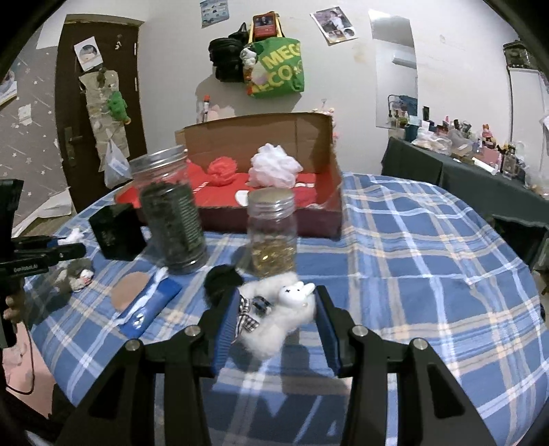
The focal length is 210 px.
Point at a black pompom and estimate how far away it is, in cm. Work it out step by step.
Position in the image: (223, 276)
Endpoints: (205, 294), (235, 269)
Apparent size = √((235 - 205)² + (294 - 269)²) = 39 px
Actual size ≈ 3.2 cm
Depth = focal length × actual size / apparent size = 210 × 3.2 / 39 = 17.2 cm
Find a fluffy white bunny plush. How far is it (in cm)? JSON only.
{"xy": [292, 310], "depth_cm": 10.2}
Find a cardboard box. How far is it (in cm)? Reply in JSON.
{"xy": [304, 135], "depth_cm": 40.9}
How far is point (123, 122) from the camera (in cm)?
105.0
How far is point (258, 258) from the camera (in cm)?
18.8
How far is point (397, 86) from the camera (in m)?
0.874
